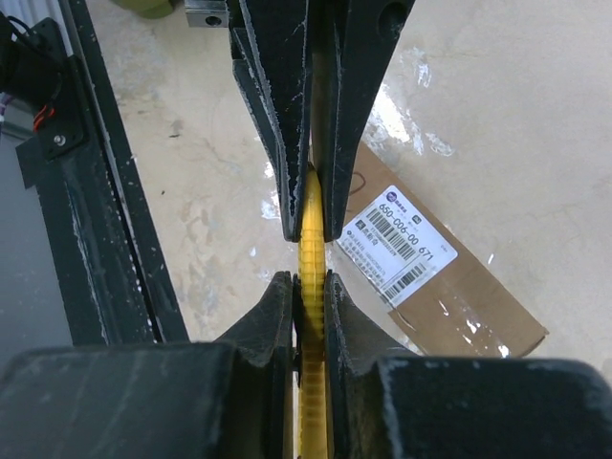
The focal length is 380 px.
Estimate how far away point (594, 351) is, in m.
0.313
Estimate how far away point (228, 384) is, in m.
0.041
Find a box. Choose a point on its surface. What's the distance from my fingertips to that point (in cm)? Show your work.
Where the fingertips would meet: at (310, 280), depth ~ 14.9 cm
Box: at (441, 295), depth ~ 28.6 cm
Ahead = object depth - fingertip depth = 28.6 - 14.9 = 13.7 cm
Right of the fingertips ~ 9.9 cm
Down from the fingertips ~ 2.8 cm
Straight-line distance = sqrt(ahead**2 + right**2 + down**2) = sqrt(13.7**2 + 9.9**2 + 2.8**2) = 17.1 cm
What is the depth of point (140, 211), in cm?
45.6
